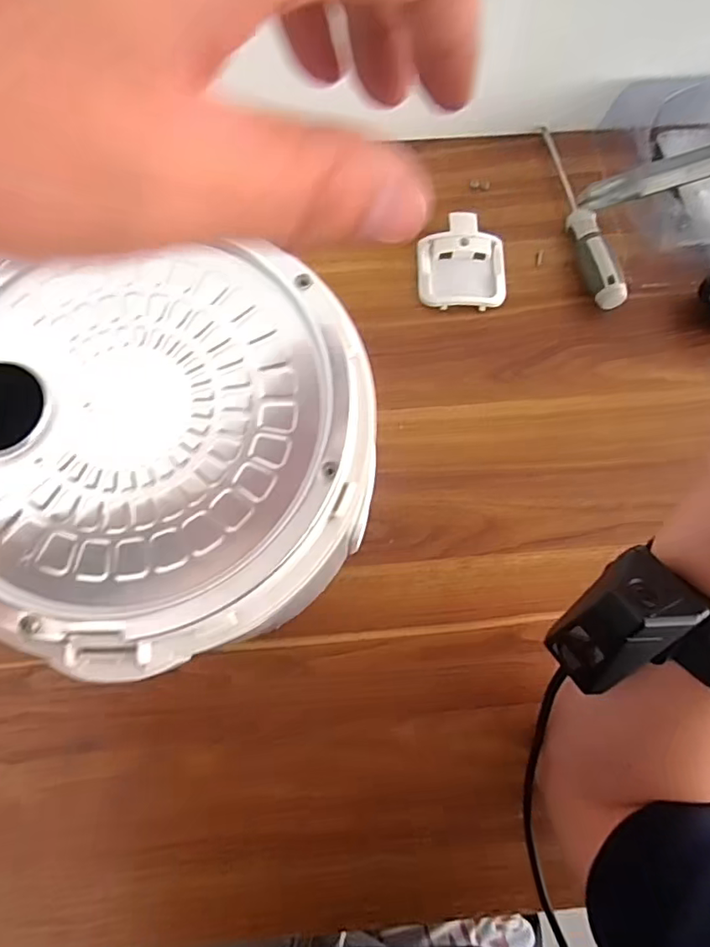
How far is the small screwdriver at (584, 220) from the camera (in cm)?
46.3
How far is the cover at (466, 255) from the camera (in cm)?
45.4
